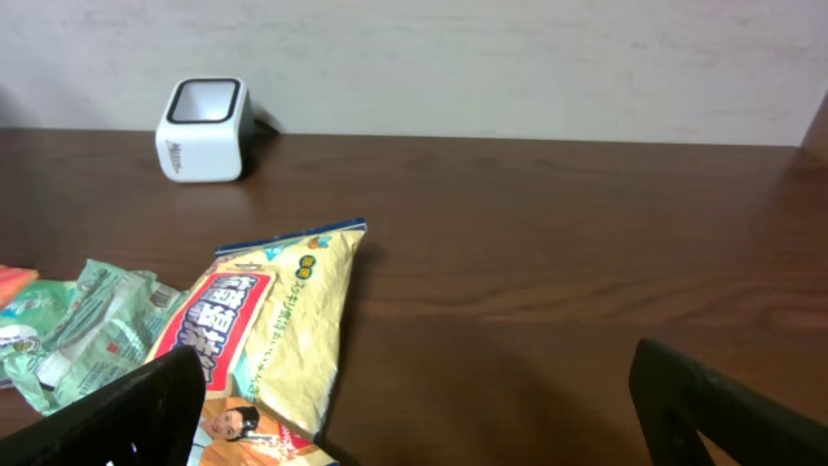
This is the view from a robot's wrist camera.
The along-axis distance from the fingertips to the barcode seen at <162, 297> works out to seventeen centimetres.
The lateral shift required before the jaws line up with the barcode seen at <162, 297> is eighteen centimetres left.
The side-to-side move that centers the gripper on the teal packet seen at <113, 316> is eighteen centimetres left.
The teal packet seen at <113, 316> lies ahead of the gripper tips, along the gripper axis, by fourteen centimetres.
